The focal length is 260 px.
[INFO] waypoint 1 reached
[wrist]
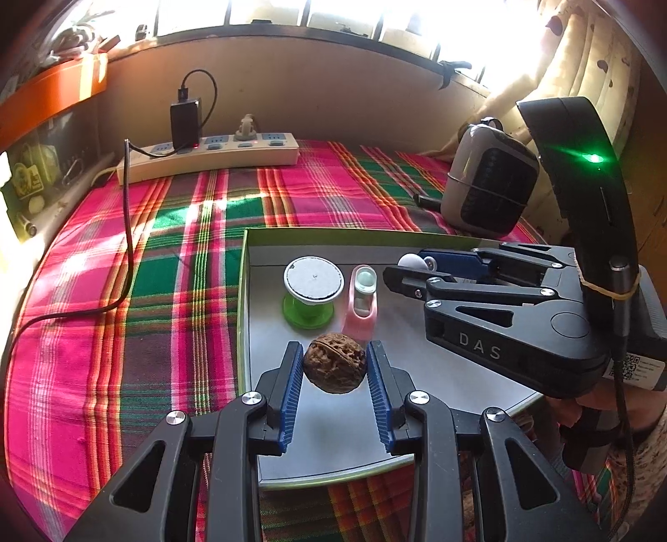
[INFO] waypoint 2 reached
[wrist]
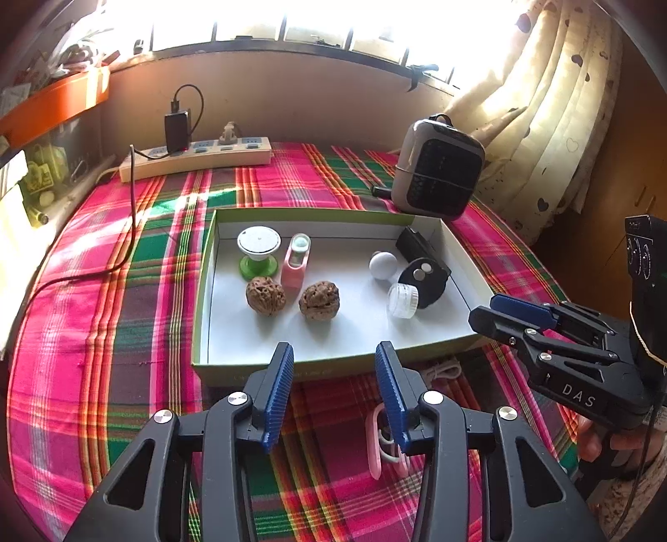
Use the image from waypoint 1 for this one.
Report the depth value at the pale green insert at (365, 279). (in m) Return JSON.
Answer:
{"result_m": 0.16}
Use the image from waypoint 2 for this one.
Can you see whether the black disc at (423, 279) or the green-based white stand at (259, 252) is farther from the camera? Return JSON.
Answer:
{"result": "black disc"}
